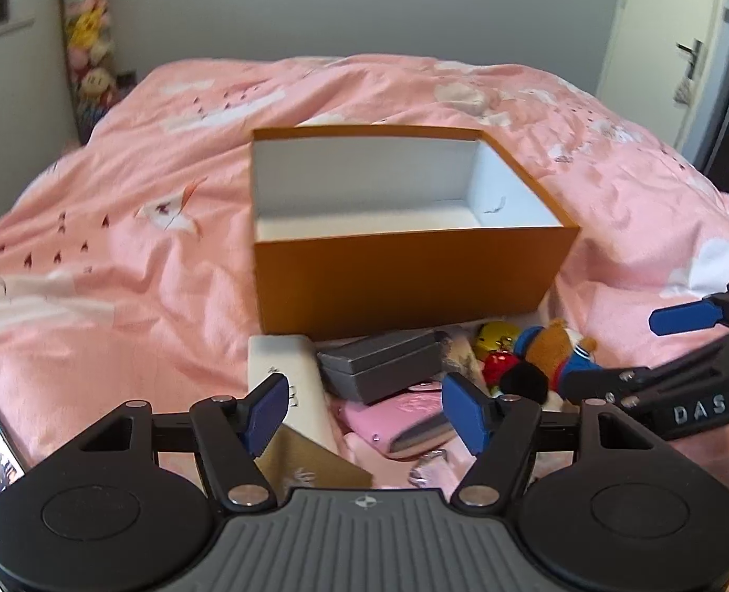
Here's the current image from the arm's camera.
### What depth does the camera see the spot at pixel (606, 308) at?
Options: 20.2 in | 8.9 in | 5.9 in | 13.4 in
13.4 in

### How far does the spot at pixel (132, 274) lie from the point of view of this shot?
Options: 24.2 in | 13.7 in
13.7 in

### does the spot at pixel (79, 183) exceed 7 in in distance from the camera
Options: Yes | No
Yes

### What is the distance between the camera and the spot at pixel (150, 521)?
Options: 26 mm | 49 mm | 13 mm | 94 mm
49 mm

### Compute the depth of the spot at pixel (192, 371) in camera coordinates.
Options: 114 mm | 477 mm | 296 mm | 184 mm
296 mm

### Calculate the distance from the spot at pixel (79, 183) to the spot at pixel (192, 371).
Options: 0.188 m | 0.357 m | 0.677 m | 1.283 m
0.357 m

